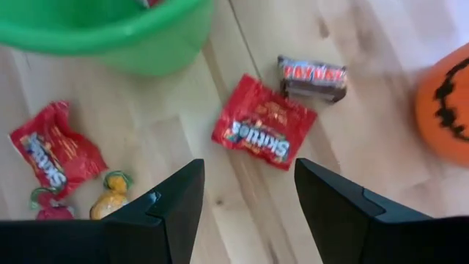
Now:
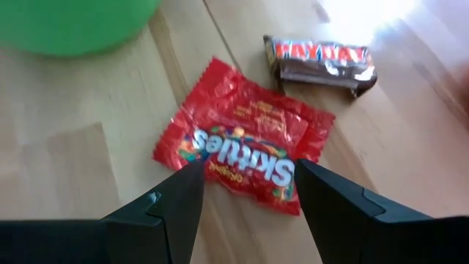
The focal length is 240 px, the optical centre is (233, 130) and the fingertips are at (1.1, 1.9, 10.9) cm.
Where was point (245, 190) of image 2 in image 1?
[260, 156]
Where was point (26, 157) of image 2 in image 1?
[141, 134]
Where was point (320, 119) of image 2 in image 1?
[307, 116]
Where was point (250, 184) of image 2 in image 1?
[263, 154]
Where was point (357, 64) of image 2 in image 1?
[335, 83]
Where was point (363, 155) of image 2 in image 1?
[332, 139]
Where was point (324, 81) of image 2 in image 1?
[312, 94]
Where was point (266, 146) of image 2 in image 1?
[274, 133]
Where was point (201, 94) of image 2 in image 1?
[237, 99]
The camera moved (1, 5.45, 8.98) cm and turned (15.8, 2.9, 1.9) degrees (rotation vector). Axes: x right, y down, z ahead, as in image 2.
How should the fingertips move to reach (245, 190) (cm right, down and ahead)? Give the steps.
In image 1: (260, 156)
Lens distortion: small
Without the rotation = (260, 156) rotated by (-15.8, -2.9, -1.9) degrees = (251, 226)
Parallax in y = 226 - 190 = 36 px
Pixels from centre = 226 - 130 = 96 px
Depth = (focal length × move down - pixels from centre × move ahead) / parallax = (240 × 5.45 - 96 × 8.98) / 36 = (1308 - 862.08) / 36 = 445.92 / 36 = 12.4 cm
Right of the camera = (x - centre x) × depth / focal length = (245 - 233) × 12.4 / 240 = 0.6 cm
Down from the camera = (y - centre y) × depth / focal length = (190 - 130) × 12.4 / 240 = 3.1 cm
From the fingertips = (right, down, depth) - fingertips = (0.6, 3.1, 12.4) - (1.1, 1.9, 10.9) = (-0.5, 1.2, 1.5) cm
Between the fingers? maybe
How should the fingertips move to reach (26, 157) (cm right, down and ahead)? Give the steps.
In image 1: (141, 134)
Lens distortion: small
Without the rotation = (141, 134) rotated by (-15.8, -2.9, -1.9) degrees = (123, 207)
Parallax in x = 123 - 26 = 97 px
Pixels from centre = 123 - 233 = -110 px
Depth = (focal length × move right - pixels from centre × move ahead) / parallax = (240 × 1 - (-110) × 8.98) / 97 = (240 - (-987.8)) / 97 = 1227.8 / 97 = 12.7 cm
Right of the camera ≈ -11.2 cm
Down from the camera ≈ 1.4 cm
From the fingertips = (right, down, depth) - fingertips = (-11.2, 1.4, 12.7) - (1.1, 1.9, 10.9) = (-12.3, -0.5, 1.8) cm
Between the fingers? no
